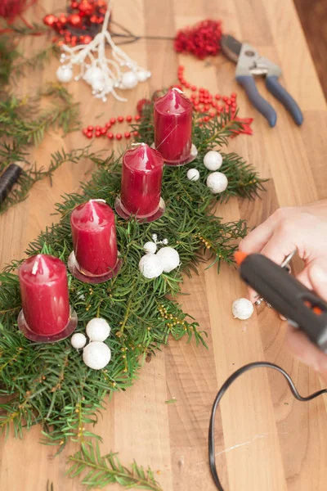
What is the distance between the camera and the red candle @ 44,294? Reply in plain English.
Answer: The red candle @ 44,294 sits about 87.9 centimetres away.
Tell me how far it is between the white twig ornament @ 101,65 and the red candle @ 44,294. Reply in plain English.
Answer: About 46.5 centimetres apart.
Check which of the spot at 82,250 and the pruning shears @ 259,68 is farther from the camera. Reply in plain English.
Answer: The pruning shears @ 259,68 is farther.
